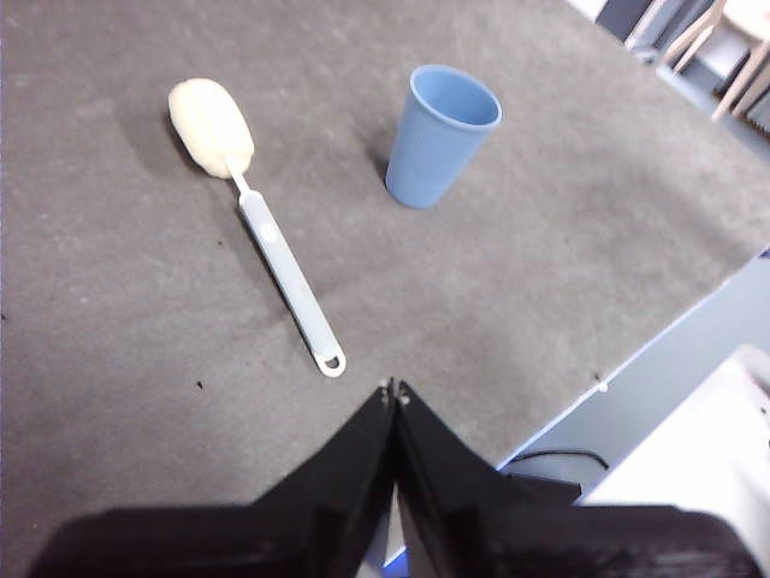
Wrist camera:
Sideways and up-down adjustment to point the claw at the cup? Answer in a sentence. It needs 1.5 inches right and 1.7 inches up.
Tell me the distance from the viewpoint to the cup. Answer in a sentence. The camera is 17.0 inches from the cup.
